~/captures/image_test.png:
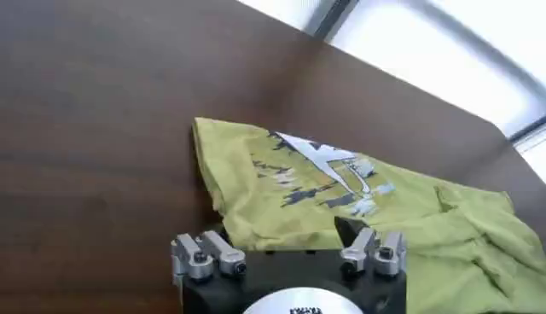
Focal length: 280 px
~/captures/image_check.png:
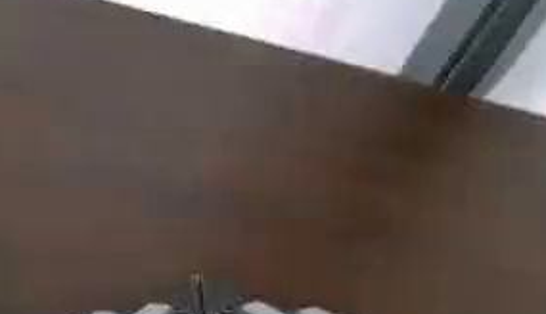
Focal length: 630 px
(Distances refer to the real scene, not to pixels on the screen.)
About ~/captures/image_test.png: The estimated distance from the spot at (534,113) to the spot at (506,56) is 339 millimeters.
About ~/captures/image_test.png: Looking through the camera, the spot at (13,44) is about 267 millimeters away.
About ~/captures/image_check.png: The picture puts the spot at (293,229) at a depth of 346 millimeters.
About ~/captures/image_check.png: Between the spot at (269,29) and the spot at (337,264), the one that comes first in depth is the spot at (337,264).
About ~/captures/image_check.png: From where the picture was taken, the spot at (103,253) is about 290 millimeters away.
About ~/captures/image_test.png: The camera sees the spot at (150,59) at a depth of 340 millimeters.
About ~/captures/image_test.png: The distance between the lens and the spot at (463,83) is 943 millimeters.
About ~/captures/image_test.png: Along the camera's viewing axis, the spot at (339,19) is 731 millimeters out.
